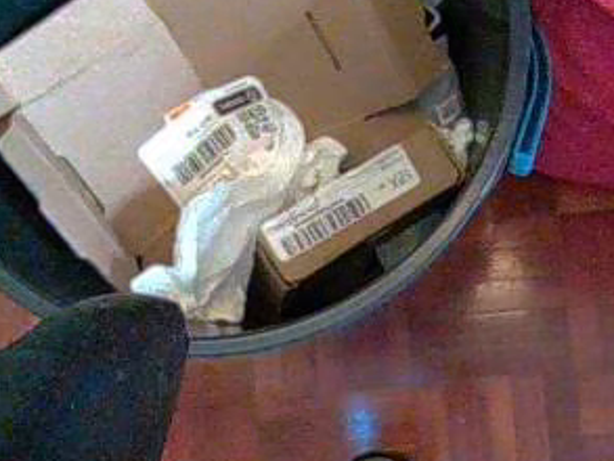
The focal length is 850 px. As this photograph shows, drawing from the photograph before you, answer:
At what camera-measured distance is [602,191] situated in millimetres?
616

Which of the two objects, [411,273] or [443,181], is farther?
[443,181]

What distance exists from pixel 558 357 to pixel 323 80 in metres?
0.277

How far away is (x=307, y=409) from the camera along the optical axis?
0.628 m

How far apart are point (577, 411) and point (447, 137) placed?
0.248 m

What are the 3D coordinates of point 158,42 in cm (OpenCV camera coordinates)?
(-8.0, -10.5, 49.8)

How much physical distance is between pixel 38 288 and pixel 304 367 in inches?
10.73

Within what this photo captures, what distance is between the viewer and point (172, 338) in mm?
104

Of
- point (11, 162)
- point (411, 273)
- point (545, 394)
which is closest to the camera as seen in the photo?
point (411, 273)

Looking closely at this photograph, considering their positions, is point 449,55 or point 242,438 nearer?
point 449,55

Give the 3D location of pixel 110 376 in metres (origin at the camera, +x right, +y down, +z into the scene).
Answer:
(-0.018, 0.014, 0.084)

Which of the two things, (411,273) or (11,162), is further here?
(11,162)

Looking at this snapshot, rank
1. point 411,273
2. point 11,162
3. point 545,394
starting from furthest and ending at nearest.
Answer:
point 545,394, point 11,162, point 411,273

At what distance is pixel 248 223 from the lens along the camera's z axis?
46.3 centimetres

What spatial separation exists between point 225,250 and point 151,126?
9.4cm

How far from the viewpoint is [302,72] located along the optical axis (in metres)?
0.487

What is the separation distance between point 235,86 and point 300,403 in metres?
0.246

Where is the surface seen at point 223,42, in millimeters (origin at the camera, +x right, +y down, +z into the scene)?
(-44, -105, 493)

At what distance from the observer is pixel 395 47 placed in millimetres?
464

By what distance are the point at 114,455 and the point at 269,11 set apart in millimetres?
412

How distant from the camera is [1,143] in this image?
44.5 cm

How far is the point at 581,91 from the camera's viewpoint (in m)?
0.466

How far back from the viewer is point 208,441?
2.102 feet
